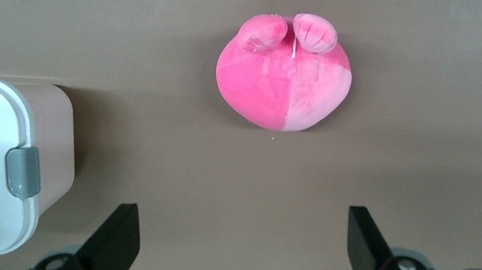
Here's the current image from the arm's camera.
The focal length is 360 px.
> I need the lid at the toy. Do I move it left or right in the picture?
Right.
> The toy is the destination. Which way should the box near (x=24, y=135) be pushed: left or right?
Right.
> To head to the toy, should the box near (x=24, y=135) move down or up in the image?
Up.
